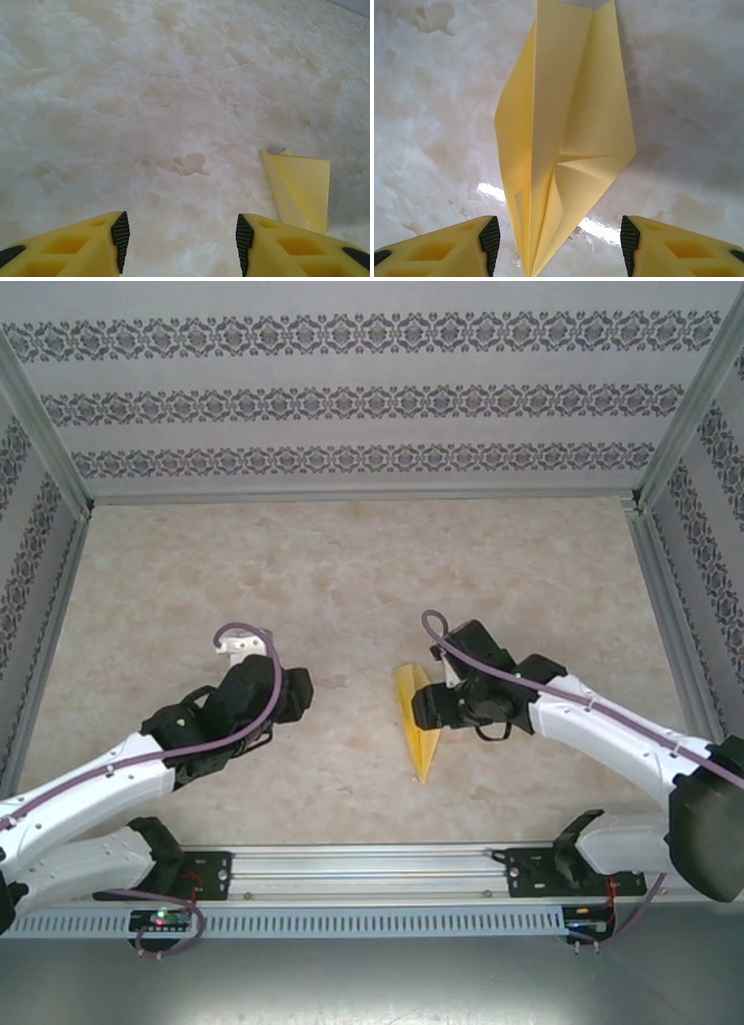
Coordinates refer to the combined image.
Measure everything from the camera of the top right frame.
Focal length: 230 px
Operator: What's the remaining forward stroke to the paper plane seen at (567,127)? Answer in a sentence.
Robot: The along-axis distance from the fingertips to the paper plane seen at (567,127) works out to 8.0 cm.
